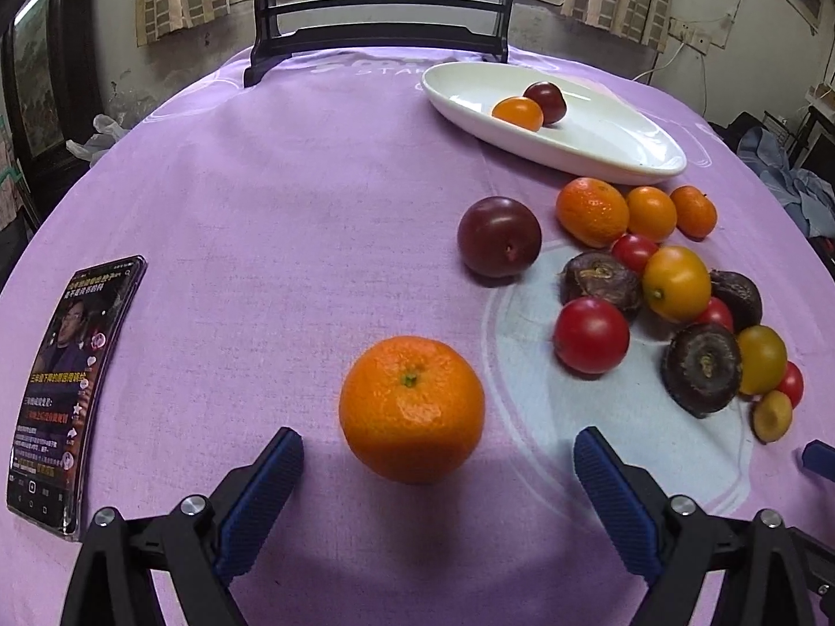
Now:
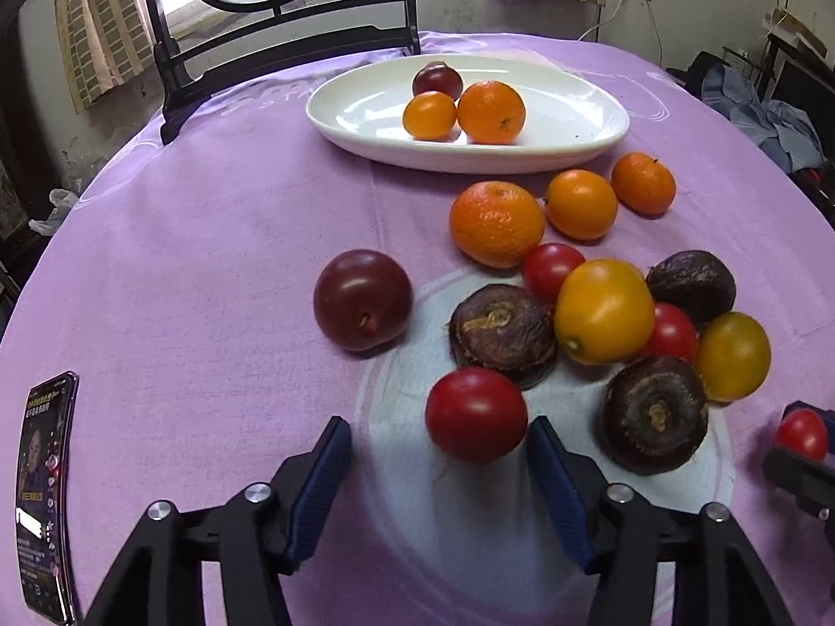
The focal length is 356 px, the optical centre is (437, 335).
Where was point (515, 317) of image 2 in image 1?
[616, 274]
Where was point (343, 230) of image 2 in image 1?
[460, 188]
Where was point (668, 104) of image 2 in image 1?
[711, 154]
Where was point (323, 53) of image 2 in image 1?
[414, 41]
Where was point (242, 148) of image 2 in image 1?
[343, 103]
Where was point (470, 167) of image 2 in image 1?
[568, 166]
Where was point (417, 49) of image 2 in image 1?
[504, 59]
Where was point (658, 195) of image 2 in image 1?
[704, 222]
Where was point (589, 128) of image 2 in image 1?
[654, 159]
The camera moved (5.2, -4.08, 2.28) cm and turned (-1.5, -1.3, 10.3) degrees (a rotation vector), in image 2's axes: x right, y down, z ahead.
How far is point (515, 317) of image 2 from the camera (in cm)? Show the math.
In image 1: (616, 274)
Lens distortion: too large to triangulate
Depth by eye: about 12.5 cm
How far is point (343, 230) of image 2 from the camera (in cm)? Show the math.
In image 1: (460, 188)
Lens distortion: too large to triangulate
Depth by eye: about 18.0 cm
